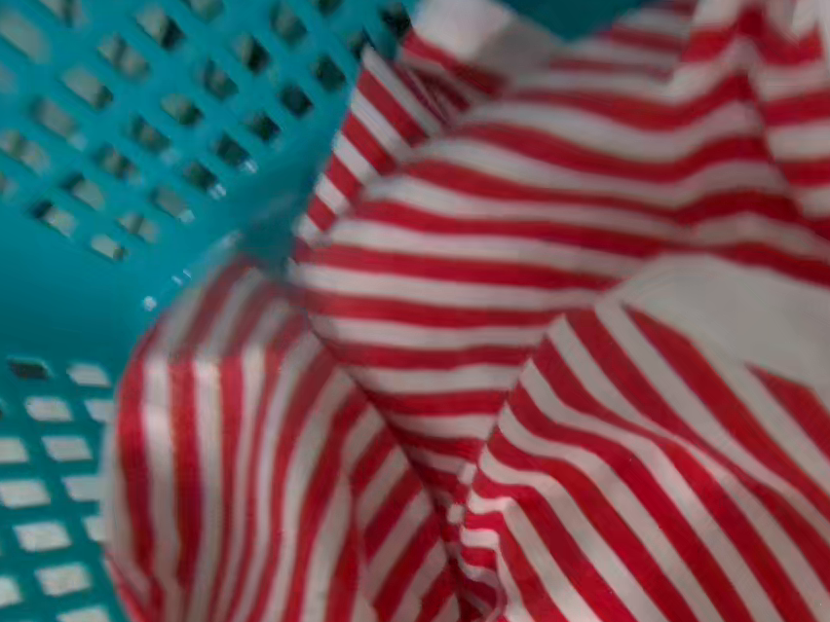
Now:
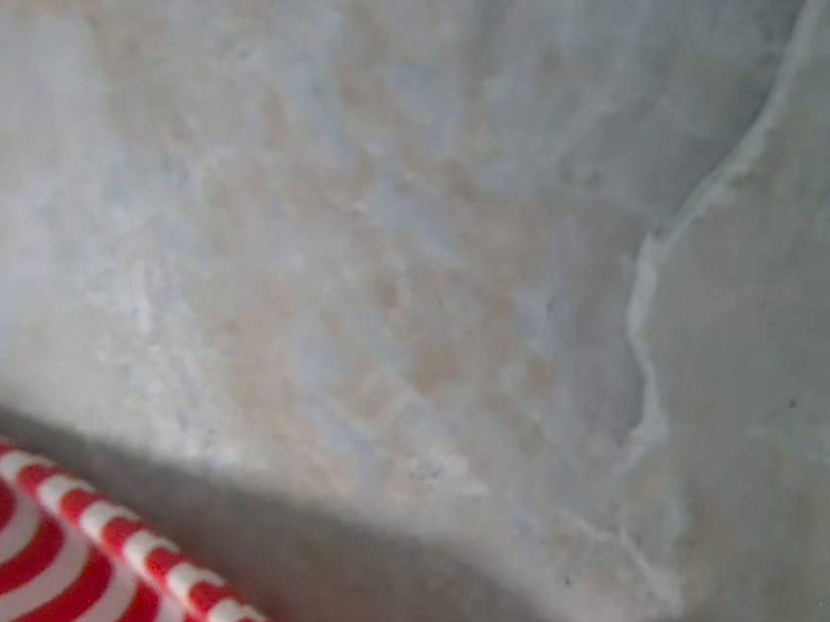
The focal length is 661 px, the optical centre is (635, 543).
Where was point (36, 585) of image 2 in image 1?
out of view
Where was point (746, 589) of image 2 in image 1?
out of view
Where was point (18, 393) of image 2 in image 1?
out of view
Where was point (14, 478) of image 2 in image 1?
out of view
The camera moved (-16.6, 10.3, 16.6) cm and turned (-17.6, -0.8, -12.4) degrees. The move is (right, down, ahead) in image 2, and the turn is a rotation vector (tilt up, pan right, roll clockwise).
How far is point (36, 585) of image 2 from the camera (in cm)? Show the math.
Match in image 1: out of view, so can't triangulate
Depth by eye ≈ 10.5 cm
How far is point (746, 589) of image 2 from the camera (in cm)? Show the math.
Match in image 1: out of view, so can't triangulate
Depth by eye ≈ 9.3 cm
